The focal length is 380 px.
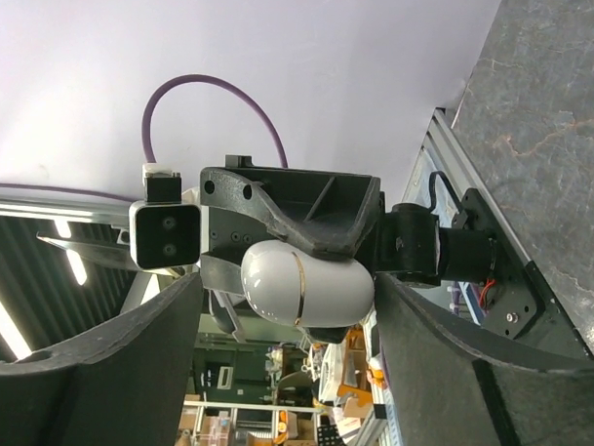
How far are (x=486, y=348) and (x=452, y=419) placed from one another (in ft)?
0.050

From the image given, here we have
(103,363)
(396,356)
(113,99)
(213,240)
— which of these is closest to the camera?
(103,363)

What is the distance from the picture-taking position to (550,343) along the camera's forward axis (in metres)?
0.346

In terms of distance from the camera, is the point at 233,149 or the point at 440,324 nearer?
the point at 440,324

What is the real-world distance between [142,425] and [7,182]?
2.933 feet

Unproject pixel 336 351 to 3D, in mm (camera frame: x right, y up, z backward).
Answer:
(286, -920, -2715)

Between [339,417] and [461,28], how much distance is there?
97.38 inches

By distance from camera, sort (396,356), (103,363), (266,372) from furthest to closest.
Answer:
(266,372) → (396,356) → (103,363)

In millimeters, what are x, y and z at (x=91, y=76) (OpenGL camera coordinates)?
(-340, 241, -623)

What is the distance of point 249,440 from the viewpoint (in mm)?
3725

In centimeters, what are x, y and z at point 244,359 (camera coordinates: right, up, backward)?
(-61.7, -160.1, -444.3)

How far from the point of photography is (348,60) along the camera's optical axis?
0.608m

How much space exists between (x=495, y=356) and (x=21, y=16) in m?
0.746

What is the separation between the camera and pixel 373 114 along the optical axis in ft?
2.199

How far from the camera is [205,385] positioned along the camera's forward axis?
4.214 metres

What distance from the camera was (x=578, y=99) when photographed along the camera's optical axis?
0.343 meters

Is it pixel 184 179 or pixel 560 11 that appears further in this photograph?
pixel 184 179

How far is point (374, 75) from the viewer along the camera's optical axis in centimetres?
62.5

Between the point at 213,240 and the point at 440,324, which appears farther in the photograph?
the point at 213,240

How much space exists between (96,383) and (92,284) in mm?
4207

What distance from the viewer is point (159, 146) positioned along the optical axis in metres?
0.715

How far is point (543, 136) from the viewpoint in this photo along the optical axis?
38.3cm

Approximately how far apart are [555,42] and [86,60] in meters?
0.642
